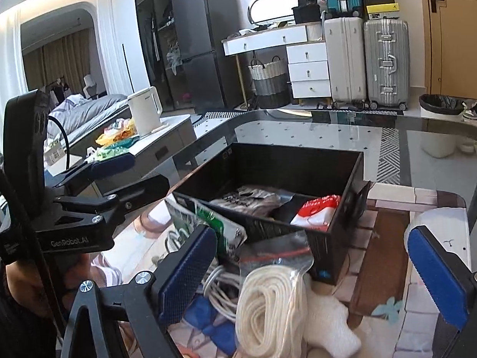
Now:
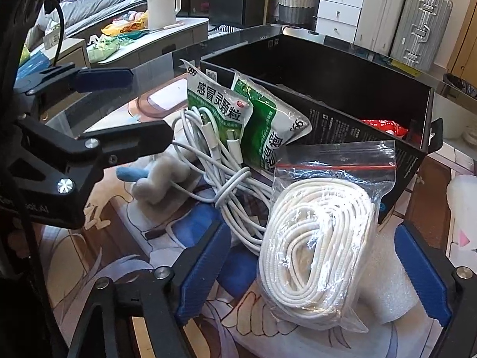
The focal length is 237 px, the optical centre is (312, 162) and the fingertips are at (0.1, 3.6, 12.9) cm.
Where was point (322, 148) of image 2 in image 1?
[263, 244]
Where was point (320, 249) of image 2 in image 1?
[268, 316]
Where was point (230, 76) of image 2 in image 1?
[192, 203]
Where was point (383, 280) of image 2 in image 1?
[328, 331]
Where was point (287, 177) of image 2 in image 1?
[246, 268]
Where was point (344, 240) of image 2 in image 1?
[281, 308]
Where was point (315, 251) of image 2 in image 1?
[266, 318]
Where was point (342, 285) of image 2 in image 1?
[283, 339]
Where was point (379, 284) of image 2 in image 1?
[325, 335]
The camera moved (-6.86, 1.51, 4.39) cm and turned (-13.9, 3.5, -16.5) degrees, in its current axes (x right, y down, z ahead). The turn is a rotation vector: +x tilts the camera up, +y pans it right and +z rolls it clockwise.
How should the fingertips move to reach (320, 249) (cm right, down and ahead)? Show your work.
Same point in image 1: (268, 316)
Lens distortion: too large to triangulate
Estimated depth ≈ 11.2 cm
Right of the camera ≈ 0.4 cm
Down from the camera ≈ 4.3 cm
From the fingertips = (right, down, depth) − fingertips = (0.4, 4.3, 11.2) − (0.1, 3.6, 12.9) = (0.3, 0.7, -1.7) cm
Is that point where the fingertips would close? yes
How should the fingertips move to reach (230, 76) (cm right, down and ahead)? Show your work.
Same point in image 1: (192, 203)
Lens distortion: too large to triangulate
Estimated depth ≈ 15.3 cm
Right of the camera ≈ -5.9 cm
Down from the camera ≈ -6.2 cm
From the fingertips = (right, down, depth) − fingertips = (-5.9, -6.2, 15.3) − (0.1, 3.6, 12.9) = (-6.0, -9.8, 2.4) cm
Is that point where the fingertips would close? no
